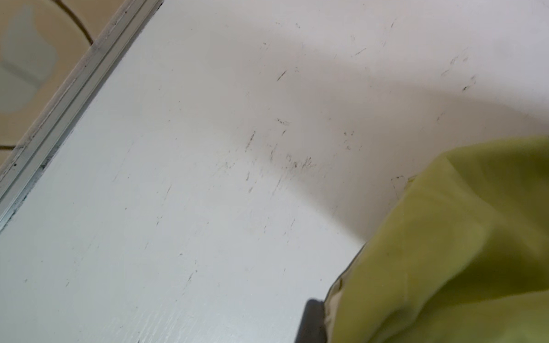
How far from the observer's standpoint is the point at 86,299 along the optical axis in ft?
0.94

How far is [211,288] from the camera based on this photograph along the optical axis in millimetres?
269

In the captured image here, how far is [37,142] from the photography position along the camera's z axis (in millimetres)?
336

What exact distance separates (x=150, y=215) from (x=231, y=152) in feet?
0.27

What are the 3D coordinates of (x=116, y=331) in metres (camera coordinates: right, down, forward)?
(-0.119, 0.115, 0.277)

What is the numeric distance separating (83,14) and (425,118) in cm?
35.0

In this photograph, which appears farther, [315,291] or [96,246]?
[96,246]

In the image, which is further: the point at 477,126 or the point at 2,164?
the point at 2,164

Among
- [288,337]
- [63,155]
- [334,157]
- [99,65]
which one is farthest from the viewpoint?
[99,65]

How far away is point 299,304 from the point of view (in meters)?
0.26

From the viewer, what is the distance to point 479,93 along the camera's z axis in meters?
0.27

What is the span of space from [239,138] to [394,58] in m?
0.17

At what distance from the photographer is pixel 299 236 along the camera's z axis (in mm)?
266

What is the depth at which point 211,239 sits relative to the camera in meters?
0.28

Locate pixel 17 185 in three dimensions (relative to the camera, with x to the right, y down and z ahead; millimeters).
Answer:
(-224, 9, 324)

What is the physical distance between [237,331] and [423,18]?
0.33 m

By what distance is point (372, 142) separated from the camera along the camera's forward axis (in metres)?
0.27

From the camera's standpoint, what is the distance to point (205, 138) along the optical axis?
0.987ft

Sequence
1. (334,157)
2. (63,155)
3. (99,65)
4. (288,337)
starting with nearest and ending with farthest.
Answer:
(288,337)
(334,157)
(63,155)
(99,65)

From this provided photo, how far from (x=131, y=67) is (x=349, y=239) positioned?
25.9 centimetres

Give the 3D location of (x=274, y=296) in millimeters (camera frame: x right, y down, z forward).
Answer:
(3, 94, 260)

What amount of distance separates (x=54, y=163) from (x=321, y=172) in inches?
9.42
